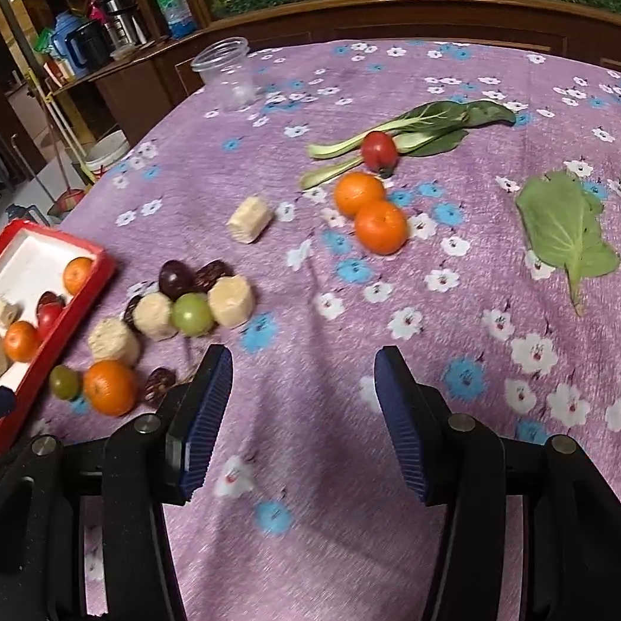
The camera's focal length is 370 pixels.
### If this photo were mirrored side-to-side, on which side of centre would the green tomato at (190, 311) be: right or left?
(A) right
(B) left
(A)

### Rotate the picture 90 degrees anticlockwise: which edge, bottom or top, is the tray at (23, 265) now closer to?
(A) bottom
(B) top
(A)

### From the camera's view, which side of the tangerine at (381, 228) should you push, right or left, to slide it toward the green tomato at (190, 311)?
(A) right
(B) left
(A)

